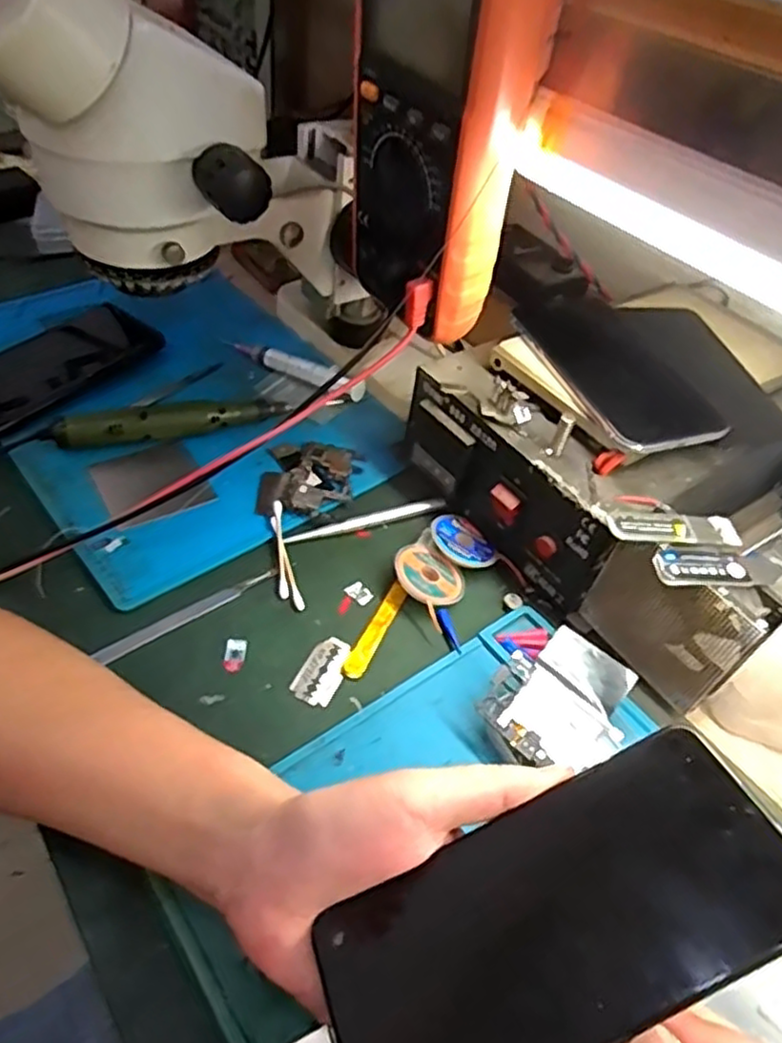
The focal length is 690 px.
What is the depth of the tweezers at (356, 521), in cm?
45.6
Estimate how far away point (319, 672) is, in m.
0.379
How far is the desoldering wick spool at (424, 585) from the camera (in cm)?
42.2
